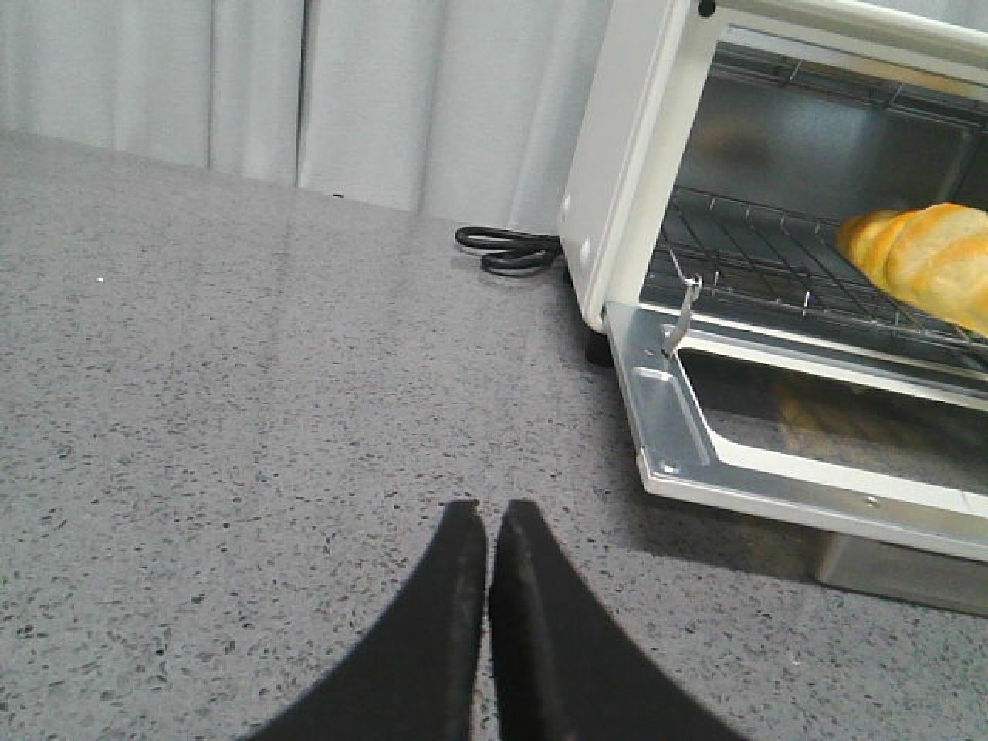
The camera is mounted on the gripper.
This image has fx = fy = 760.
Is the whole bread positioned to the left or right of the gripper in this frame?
That's right.

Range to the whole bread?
37.7 cm from the camera.

